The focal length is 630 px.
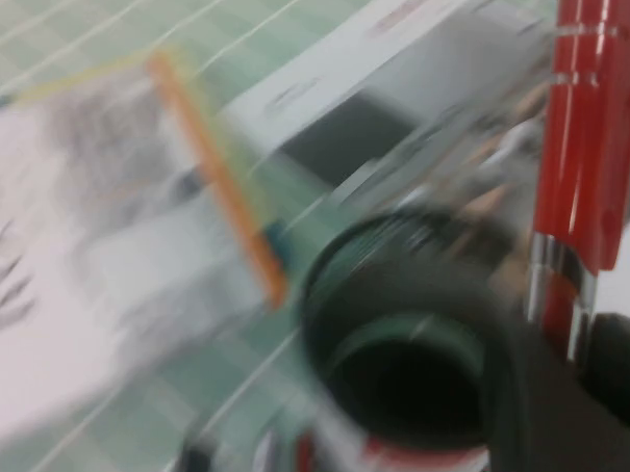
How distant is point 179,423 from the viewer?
30.5 cm

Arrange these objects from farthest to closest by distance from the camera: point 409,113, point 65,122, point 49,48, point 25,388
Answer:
1. point 49,48
2. point 409,113
3. point 65,122
4. point 25,388

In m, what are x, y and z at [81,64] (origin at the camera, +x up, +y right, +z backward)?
(0.123, -0.167, -0.455)

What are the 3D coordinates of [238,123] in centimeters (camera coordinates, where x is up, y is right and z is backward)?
(7.4, -5.0, -41.2)

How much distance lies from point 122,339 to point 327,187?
15.4 centimetres

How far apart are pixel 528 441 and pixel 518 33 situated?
0.46m

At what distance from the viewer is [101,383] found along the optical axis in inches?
10.72

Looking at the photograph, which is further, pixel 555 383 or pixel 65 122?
pixel 65 122

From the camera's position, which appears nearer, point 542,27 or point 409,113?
point 409,113

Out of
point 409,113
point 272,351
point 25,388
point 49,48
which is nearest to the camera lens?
point 25,388

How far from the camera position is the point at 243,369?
1.051ft

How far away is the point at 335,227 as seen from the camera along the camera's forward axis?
36.3cm

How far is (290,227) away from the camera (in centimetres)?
36.3

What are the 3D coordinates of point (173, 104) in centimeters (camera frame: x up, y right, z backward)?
(7.8, -8.3, -37.1)

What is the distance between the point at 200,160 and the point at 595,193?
26.8 cm

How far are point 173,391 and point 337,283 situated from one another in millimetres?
127

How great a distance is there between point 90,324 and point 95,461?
66 millimetres

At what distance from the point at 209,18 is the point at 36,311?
0.28 m

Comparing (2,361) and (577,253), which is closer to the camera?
(577,253)

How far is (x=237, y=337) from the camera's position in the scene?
0.33 metres

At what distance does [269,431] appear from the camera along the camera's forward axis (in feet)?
0.98

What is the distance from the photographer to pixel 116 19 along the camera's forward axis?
485mm

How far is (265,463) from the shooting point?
0.29 m
